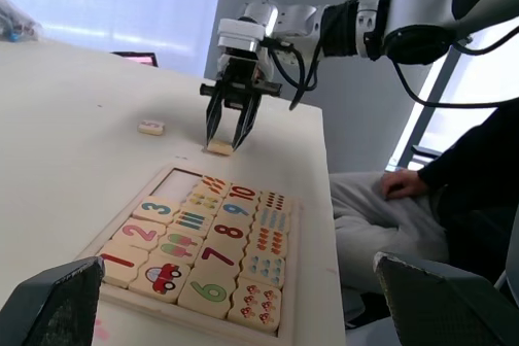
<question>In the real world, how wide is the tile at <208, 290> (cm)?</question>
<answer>2.7</answer>
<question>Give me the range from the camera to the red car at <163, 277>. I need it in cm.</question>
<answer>23.3</answer>
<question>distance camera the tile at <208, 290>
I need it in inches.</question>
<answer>9.1</answer>
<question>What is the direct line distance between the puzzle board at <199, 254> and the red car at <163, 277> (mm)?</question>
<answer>36</answer>
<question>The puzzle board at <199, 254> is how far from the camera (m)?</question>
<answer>0.260</answer>
